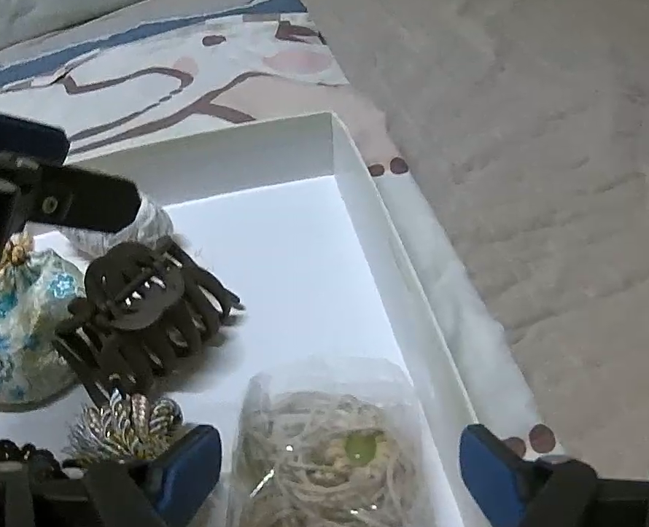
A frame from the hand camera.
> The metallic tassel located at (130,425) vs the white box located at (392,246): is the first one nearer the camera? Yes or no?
Yes.
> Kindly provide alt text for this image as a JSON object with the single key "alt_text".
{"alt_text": "An open white box holding a dark hair clip, a floral pouch and other small items, resting on patterned fabric with gripper parts at the edges."}
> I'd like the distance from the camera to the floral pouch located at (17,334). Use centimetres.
24.8
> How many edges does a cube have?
A cube has twelve edges.
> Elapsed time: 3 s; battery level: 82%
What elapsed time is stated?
The stated elapsed time is 3 s.
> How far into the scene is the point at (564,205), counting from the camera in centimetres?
37.3
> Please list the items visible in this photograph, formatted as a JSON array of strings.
["white open box", "dark claw hair clip", "floral drawstring pouch", "shiny metallic ornament", "clear plastic bag with pale stringy contents", "patterned fabric", "blue and black gripper parts"]
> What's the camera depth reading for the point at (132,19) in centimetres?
61.8
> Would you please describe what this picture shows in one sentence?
The picture shows a gripper positioned over an open white box that contains a dark claw hair clip, a floral pouch, a metallic ornament and a clear plastic bag, all set on patterned fabric.
